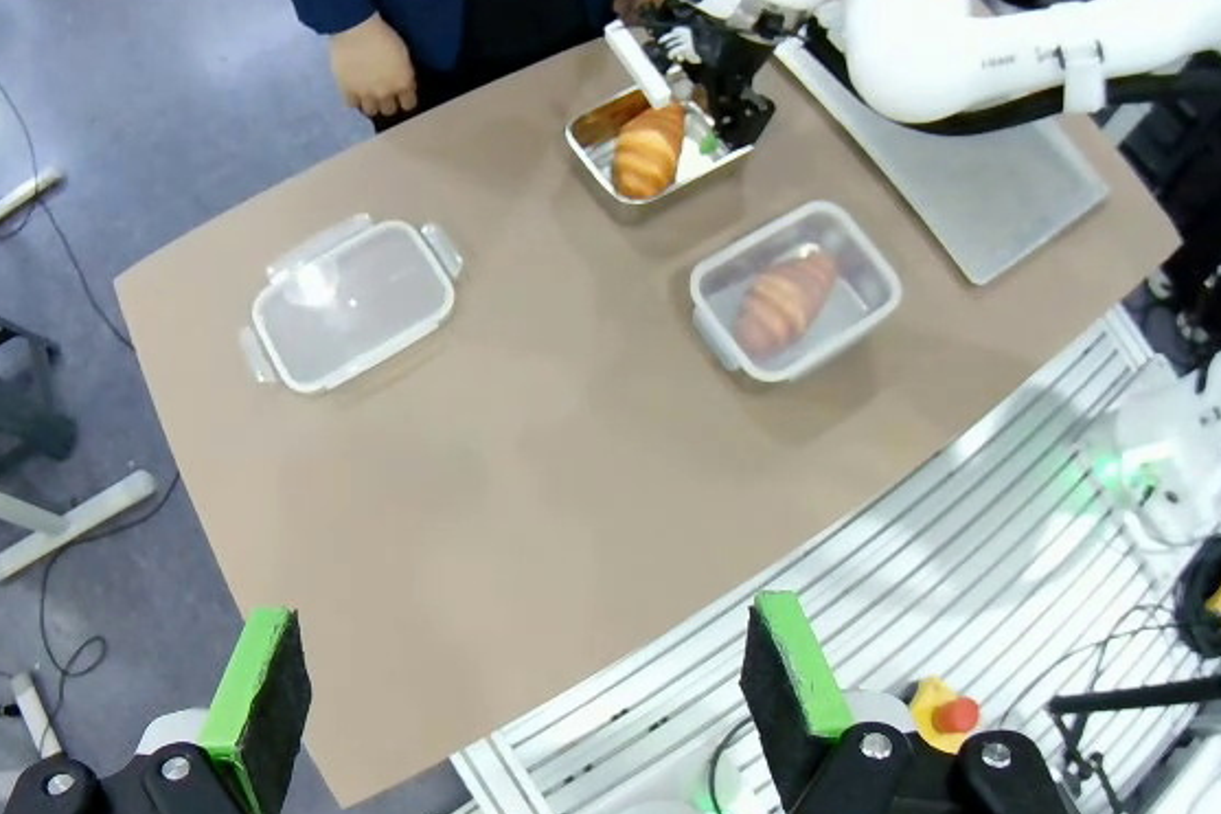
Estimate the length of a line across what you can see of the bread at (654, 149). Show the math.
Real span ≈ 6.5 cm
Edges: (616, 142), (679, 155)
Apparent span = sqrt((679 - 616)^2 + (155 - 142)^2) = 64 px
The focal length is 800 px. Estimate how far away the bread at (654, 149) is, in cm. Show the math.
Depth = focal length * real span / apparent span = 800 * 6.5 / 64 = 81.2 cm
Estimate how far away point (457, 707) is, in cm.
64.2
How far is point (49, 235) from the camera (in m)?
1.858
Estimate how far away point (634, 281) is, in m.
0.772
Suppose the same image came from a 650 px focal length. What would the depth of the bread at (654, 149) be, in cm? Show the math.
Depth = focal length * real span / apparent span = 650 * 6.5 / 64 = 66.0 cm
